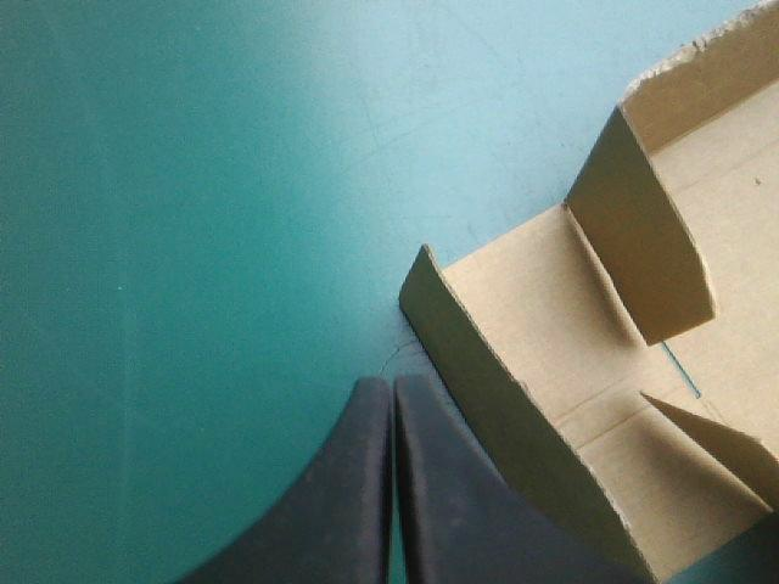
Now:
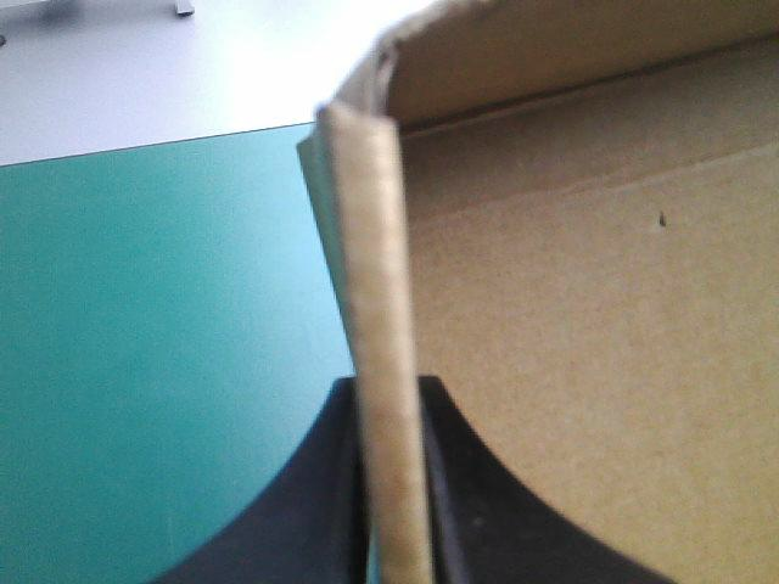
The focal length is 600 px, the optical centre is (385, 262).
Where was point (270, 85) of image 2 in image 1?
out of view
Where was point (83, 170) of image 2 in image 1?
out of view
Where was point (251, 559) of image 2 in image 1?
on the gripper
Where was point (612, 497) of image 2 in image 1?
out of view
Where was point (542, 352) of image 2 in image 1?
out of view
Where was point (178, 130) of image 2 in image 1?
out of view
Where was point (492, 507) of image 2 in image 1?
on the gripper
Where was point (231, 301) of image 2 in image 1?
out of view
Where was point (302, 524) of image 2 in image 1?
on the gripper
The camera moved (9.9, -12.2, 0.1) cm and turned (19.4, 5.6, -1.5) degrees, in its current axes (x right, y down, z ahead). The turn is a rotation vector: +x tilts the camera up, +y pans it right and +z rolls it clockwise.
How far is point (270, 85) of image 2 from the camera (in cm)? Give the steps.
Same point in image 1: out of view, so can't triangulate
Depth ≈ 58.7 cm
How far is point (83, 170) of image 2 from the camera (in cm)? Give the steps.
Same point in image 1: out of view, so can't triangulate
Depth ≈ 50.2 cm
